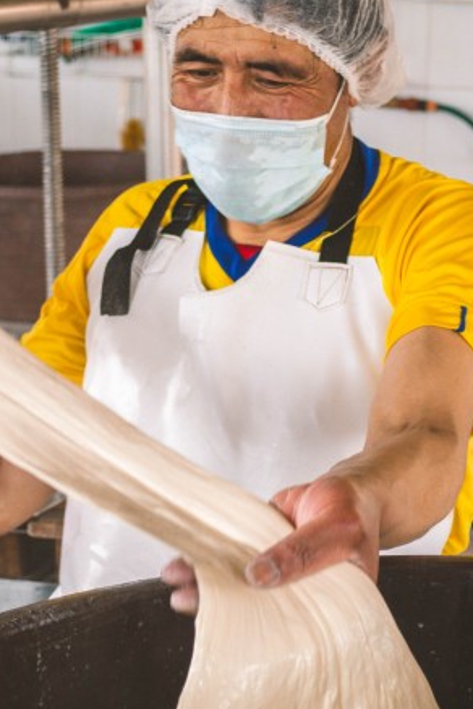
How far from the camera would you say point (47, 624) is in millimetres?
1279

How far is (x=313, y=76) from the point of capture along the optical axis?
1688 mm

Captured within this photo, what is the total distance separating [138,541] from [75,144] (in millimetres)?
2975

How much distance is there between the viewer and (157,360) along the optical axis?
1785 millimetres

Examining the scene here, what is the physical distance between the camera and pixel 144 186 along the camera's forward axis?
6.23 feet

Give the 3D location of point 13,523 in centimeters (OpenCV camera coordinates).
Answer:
(-24, 19, 171)

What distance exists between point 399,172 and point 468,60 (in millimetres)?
2496

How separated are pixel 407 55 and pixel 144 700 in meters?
3.05

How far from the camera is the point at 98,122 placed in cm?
454

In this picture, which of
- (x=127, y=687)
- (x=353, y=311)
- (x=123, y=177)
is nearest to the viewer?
(x=127, y=687)

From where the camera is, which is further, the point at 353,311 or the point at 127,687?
the point at 353,311

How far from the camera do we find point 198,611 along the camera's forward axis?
122 centimetres

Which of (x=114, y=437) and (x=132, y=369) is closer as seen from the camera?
(x=114, y=437)

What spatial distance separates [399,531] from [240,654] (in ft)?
0.62

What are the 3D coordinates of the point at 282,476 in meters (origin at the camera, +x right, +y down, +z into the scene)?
(0.05, 0.14, 1.74)

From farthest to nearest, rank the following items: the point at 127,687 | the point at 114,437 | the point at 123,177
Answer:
1. the point at 123,177
2. the point at 127,687
3. the point at 114,437

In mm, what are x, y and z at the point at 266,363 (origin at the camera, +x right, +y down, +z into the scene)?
(33, 10, 1746)

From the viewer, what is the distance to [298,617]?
122cm

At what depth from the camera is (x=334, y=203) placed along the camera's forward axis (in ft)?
5.73

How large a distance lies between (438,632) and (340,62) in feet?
2.12

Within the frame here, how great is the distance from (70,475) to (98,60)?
3.56 m

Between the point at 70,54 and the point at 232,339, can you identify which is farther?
the point at 70,54

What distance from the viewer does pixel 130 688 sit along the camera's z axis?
1.36m
